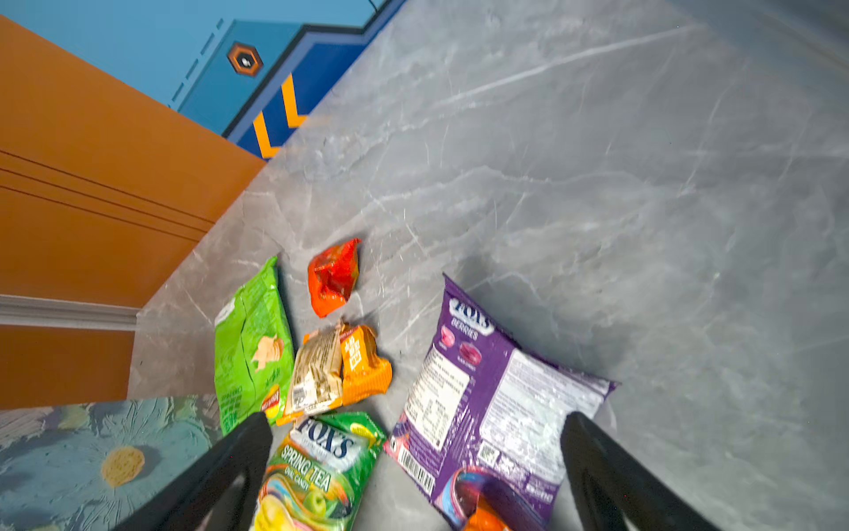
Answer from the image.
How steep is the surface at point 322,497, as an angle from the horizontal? 24°
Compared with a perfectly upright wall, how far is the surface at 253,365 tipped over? 80°
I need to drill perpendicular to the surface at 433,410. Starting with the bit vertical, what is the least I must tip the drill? 9°
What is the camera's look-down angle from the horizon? 55°
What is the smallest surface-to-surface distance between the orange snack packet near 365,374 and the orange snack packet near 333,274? 2.3 centimeters
